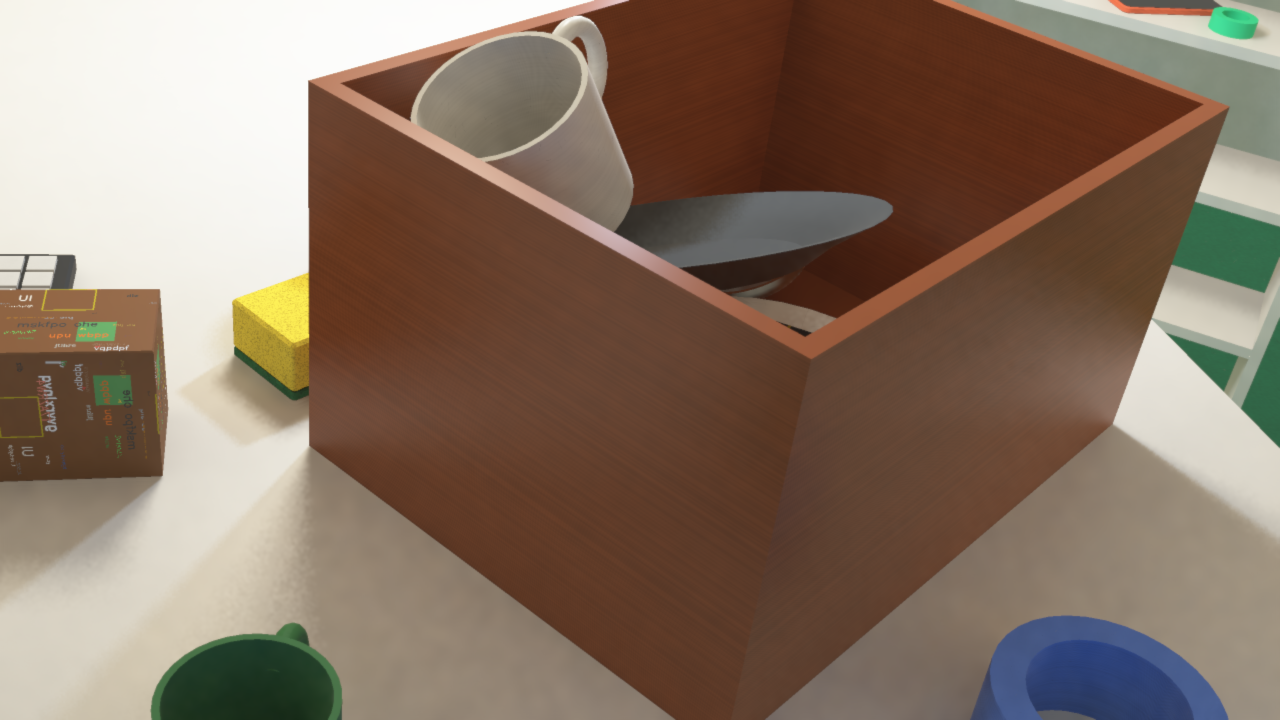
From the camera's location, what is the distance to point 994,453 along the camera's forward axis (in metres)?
0.786

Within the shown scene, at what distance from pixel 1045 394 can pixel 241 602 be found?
434 millimetres

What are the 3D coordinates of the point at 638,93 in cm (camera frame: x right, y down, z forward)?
(-0.1, -16.1, 89.8)

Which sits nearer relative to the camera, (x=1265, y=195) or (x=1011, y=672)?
(x=1011, y=672)

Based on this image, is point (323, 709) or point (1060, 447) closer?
point (323, 709)

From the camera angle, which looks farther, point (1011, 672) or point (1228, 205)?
point (1228, 205)

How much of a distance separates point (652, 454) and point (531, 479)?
0.087m

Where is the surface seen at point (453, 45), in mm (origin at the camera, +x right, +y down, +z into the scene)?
(-96, -162, 766)

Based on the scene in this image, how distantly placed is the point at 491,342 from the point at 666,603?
0.471ft

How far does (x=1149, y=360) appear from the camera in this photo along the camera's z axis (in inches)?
40.08

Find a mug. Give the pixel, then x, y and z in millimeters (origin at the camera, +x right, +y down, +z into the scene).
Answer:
[526, 102], at (-58, -131, 758)

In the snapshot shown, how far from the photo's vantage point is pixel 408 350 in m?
0.734

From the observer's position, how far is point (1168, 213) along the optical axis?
0.829 metres

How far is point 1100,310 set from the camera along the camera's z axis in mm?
815

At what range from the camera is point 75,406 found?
29.85 inches

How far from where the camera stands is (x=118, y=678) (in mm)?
676

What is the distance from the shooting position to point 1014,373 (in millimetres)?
751

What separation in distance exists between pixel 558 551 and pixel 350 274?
0.174 meters
